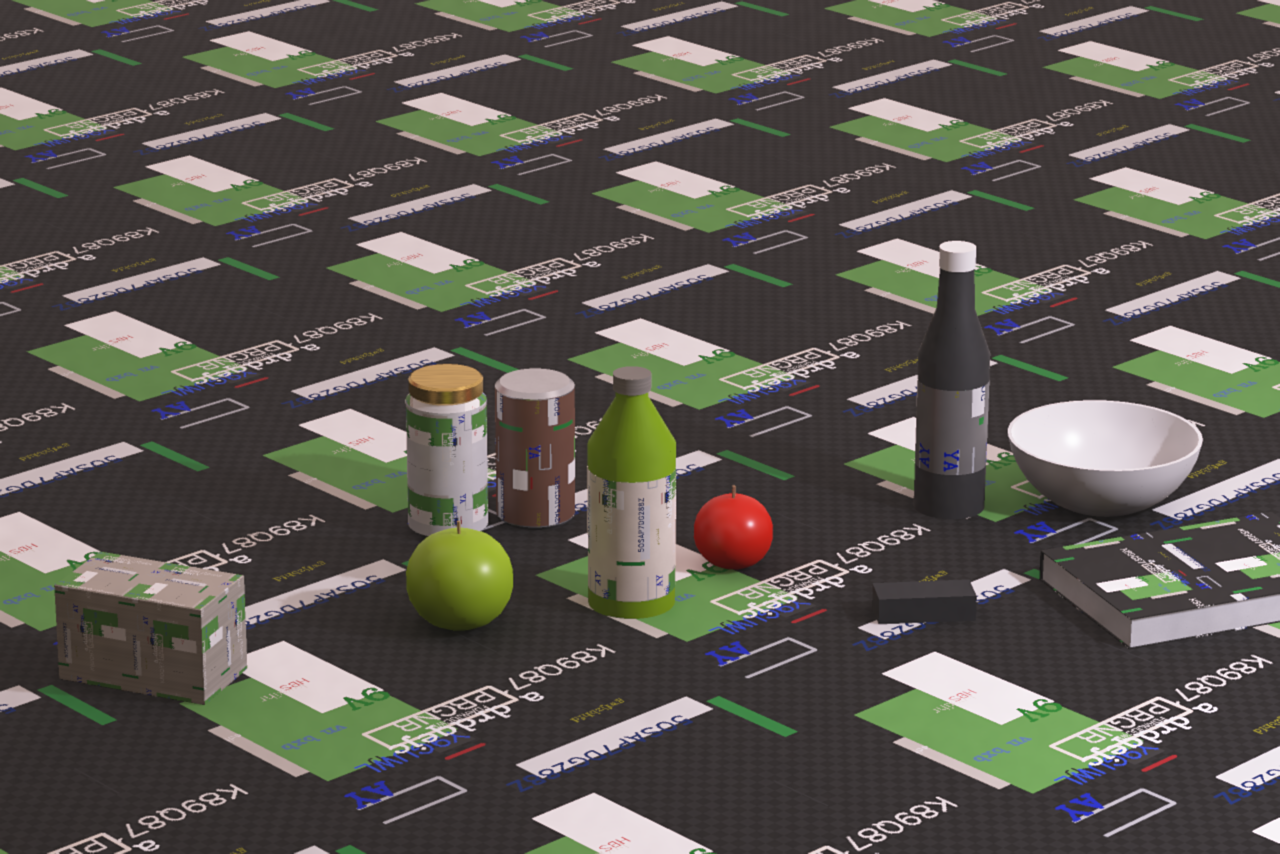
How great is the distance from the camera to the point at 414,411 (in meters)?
3.167

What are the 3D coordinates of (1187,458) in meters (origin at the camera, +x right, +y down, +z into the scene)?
(0.455, 0.026, 3.221)

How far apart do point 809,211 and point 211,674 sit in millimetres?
1291

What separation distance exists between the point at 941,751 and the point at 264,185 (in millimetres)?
1495

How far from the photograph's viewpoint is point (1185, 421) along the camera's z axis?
3.299 metres

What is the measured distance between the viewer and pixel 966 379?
320.7cm

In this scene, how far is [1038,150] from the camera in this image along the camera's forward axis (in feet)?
13.882

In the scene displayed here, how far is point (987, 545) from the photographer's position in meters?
3.199

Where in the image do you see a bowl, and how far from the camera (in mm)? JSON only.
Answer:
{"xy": [1104, 454], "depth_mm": 3338}

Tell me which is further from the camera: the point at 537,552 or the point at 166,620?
the point at 537,552

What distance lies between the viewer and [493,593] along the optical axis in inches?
118.26

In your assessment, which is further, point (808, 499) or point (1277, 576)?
point (808, 499)

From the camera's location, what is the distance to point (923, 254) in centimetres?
389.9

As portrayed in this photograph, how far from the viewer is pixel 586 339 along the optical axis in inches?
144.17

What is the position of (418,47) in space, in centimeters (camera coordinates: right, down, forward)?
(-26.4, -45.2, 461.2)

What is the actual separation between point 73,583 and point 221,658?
0.125m

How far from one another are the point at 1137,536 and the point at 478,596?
1.815ft

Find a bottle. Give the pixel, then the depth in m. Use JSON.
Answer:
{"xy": [952, 396], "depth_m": 3.211}

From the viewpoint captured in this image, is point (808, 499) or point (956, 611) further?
point (808, 499)
